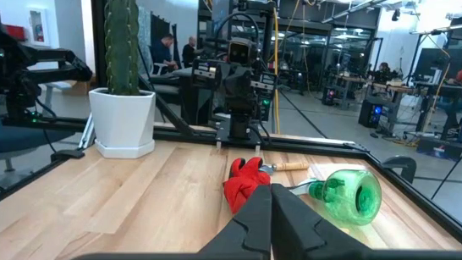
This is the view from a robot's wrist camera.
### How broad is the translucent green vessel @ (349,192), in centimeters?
About 9.0cm.

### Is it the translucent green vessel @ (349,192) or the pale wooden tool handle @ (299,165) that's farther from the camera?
The pale wooden tool handle.

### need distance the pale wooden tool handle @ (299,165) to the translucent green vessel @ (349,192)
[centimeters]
About 24.6cm.

